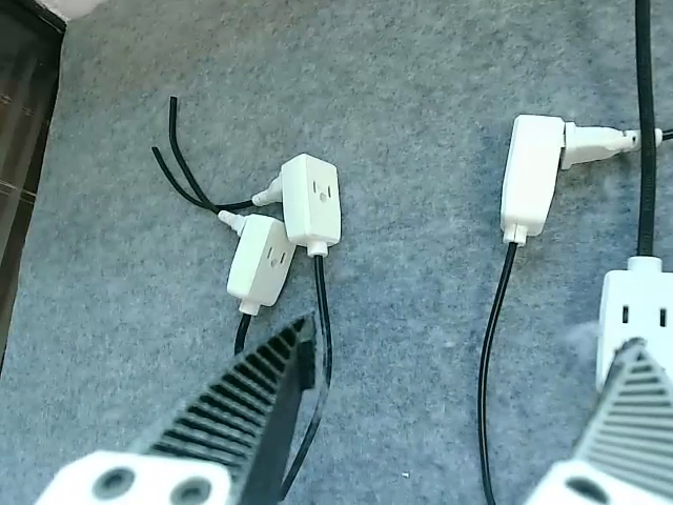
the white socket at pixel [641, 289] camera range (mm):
199
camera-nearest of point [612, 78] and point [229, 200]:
point [612, 78]
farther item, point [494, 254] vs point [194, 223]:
point [194, 223]
